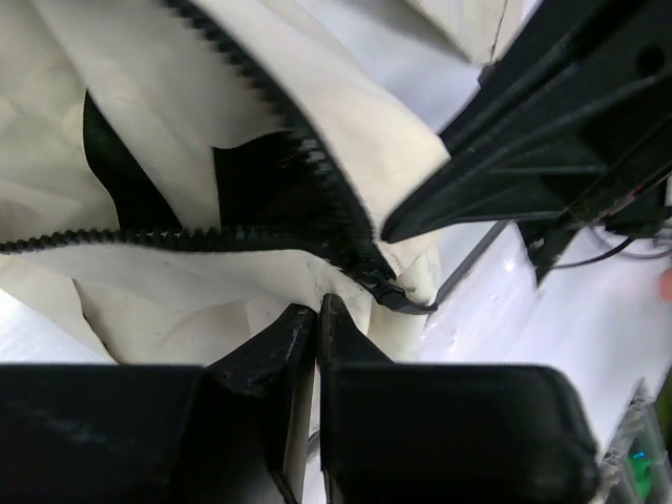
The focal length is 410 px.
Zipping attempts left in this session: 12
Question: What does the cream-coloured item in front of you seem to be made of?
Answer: Thin, smooth fabric

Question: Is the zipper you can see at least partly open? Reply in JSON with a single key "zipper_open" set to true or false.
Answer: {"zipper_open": true}

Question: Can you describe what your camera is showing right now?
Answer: A cream-coloured fabric item with an open black zipper lies on a white surface, with black gripper jaws at the bottom edge and another black gripper-like part at the right.

Question: I want the one farther from the camera, the point at (475, 238) or the point at (394, 295).
Answer: point at (475, 238)

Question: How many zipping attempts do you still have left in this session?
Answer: I have 12 zipping attempts left in this session.

Question: Need the farther of the point at (280, 42) and the point at (248, 324) from the camera.
Answer: point at (248, 324)

Question: Could you estimate how far the point at (197, 328) is from the camera in inches? No need to be exact. Digits only.
Answer: 12

